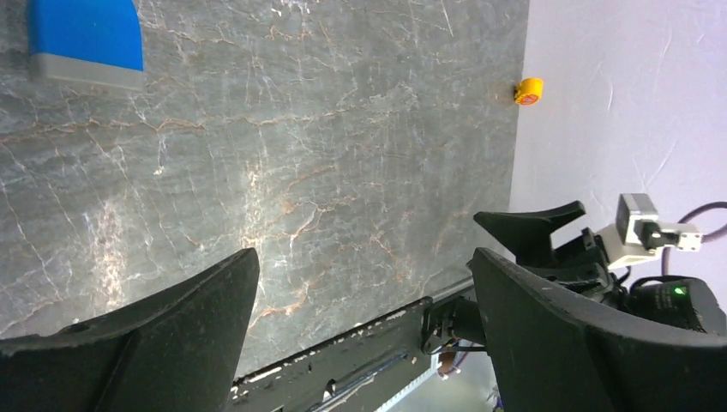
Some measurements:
| the spot at pixel (78,163) z distance from camera (cm) | 19.5 |
| the spot at pixel (645,155) or the spot at pixel (399,106) in front | spot at pixel (399,106) |
| nearer of the spot at pixel (217,283) and the spot at pixel (267,128) | spot at pixel (217,283) |
